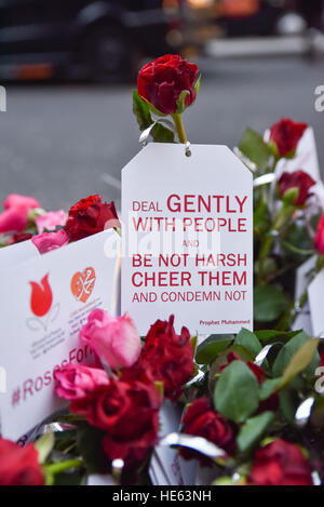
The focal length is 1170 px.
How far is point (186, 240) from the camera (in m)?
0.701
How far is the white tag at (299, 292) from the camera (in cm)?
82.8
